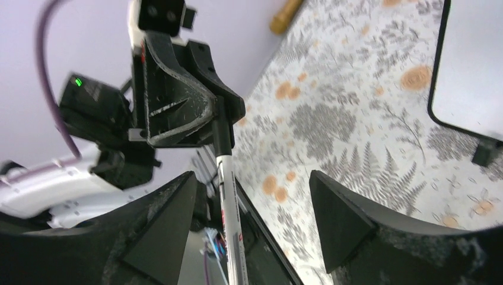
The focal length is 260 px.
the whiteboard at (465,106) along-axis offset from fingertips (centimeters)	12.0
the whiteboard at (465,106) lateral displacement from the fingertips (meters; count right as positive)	0.222
